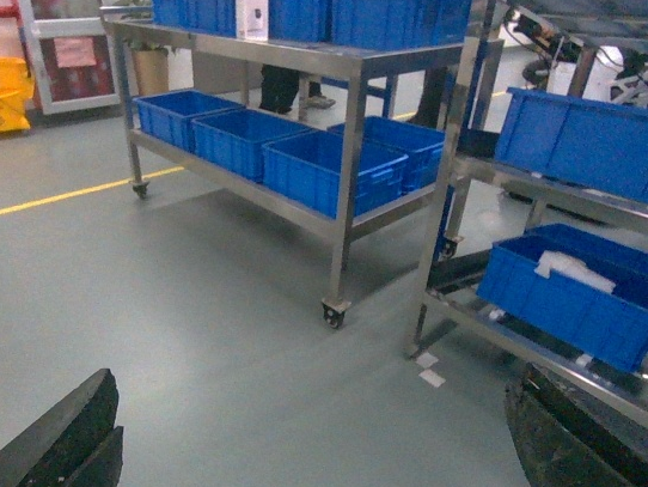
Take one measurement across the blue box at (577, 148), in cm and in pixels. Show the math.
Actual span ≈ 17.1 cm
Edge pixels: (570, 181), (588, 101)
Span in the image = √((588 - 570)² + (181 - 101)²) = 82 px
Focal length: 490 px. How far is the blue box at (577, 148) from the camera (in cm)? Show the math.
Depth = focal length · actual span / span in the image = 490 · 17.1 / 82 = 102.2 cm
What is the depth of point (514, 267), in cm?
132.2
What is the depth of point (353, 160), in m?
1.394
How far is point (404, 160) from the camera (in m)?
1.657
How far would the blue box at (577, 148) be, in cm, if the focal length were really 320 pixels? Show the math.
Depth = focal length · actual span / span in the image = 320 · 17.1 / 82 = 66.7 cm
